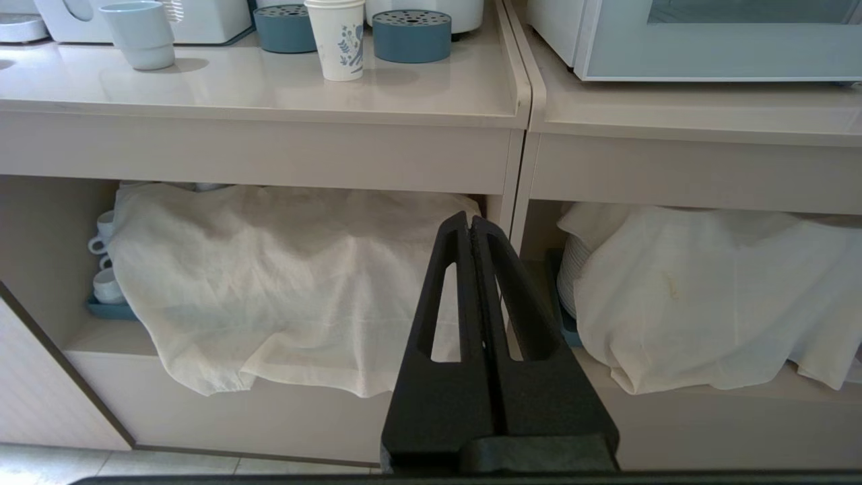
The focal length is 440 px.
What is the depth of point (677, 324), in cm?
75.7
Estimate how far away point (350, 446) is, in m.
0.985
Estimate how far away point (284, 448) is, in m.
1.016
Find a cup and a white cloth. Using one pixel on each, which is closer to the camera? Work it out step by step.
Cup: pixel (139, 24), depth ≈ 56.4 cm
White cloth: pixel (271, 275), depth ≈ 78.5 cm
Comparison: 56.4 < 78.5
Closer to the camera: cup
